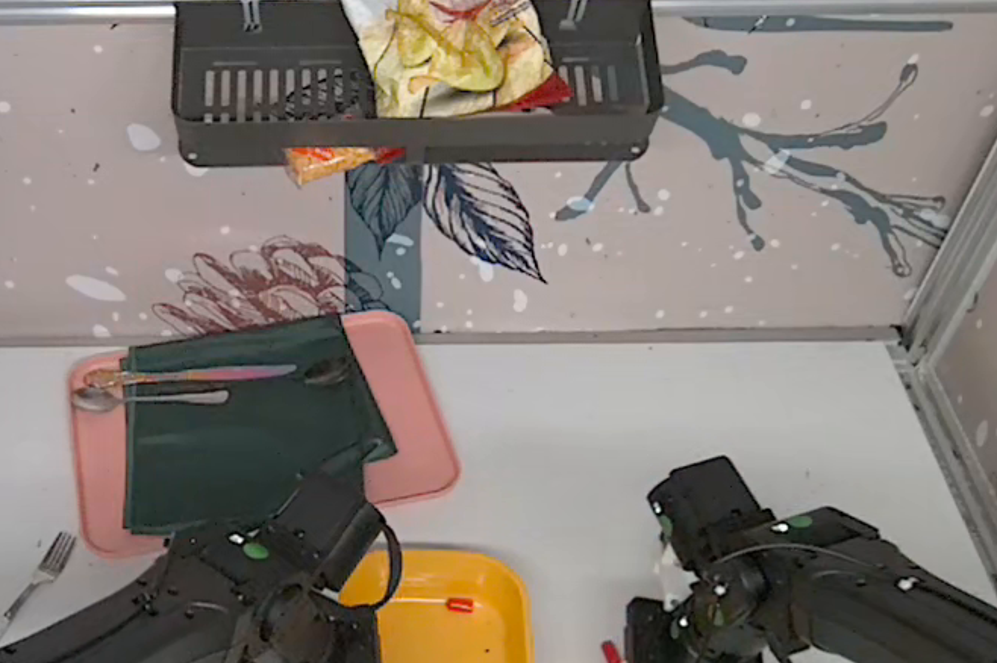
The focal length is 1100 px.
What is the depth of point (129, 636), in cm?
55.9
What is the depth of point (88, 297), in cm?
124.1
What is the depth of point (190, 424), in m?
1.16
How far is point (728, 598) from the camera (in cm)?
68.8
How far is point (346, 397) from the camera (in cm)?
117.2
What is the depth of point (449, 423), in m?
1.16
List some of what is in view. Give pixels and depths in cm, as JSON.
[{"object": "long gold colourful spoon", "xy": [102, 373], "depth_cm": 120.4}, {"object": "small silver spoon", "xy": [91, 397], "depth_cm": 116.3}, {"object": "pink plastic tray", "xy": [421, 462], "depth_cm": 111.1}, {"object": "dark green cloth napkin", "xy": [181, 459], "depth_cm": 112.2}, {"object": "fork with white handle", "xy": [53, 562], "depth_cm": 105.2}]
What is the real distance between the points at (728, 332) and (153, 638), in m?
0.92
